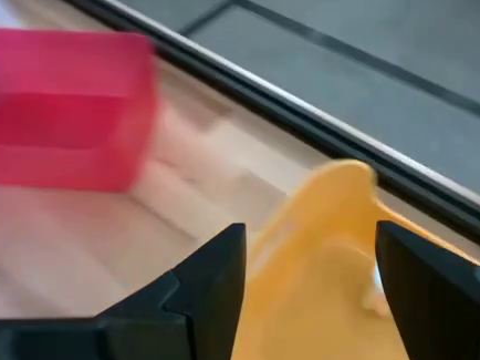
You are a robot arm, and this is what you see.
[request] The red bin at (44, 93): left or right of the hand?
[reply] Left.
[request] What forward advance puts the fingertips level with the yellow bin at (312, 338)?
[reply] 9.0 centimetres.
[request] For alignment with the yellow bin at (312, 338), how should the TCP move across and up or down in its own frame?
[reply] Right: 0.7 centimetres, down: 12.5 centimetres.
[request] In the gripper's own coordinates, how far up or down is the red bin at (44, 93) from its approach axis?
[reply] Up: 1.1 centimetres.
